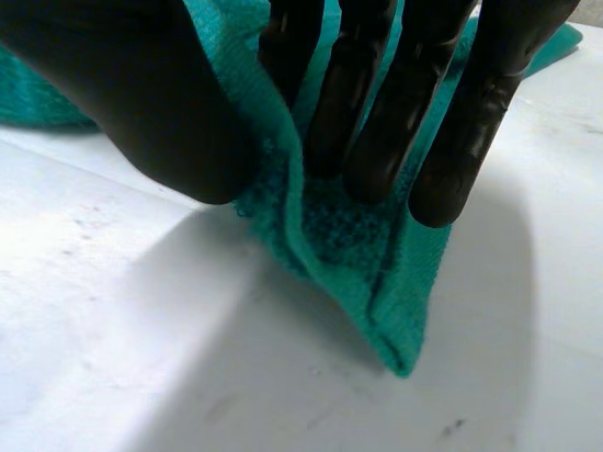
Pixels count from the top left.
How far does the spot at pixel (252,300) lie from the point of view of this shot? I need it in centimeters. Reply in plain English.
About 10.5 cm.
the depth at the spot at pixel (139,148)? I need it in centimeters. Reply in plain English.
It's about 7.5 cm away.
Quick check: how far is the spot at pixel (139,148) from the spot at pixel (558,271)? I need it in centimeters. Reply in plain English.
Straight line: 11.8 cm.
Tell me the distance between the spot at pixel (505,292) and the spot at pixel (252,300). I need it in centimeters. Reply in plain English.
~6.8 cm
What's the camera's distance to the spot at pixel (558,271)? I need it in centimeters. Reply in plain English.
Depth: 12.6 cm.
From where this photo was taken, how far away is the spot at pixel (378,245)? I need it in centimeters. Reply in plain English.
About 11.9 cm from the camera.
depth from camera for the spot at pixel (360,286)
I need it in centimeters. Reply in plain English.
Roughly 10.7 cm from the viewpoint.
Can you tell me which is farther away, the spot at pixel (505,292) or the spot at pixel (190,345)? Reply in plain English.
The spot at pixel (505,292), it's more distant.
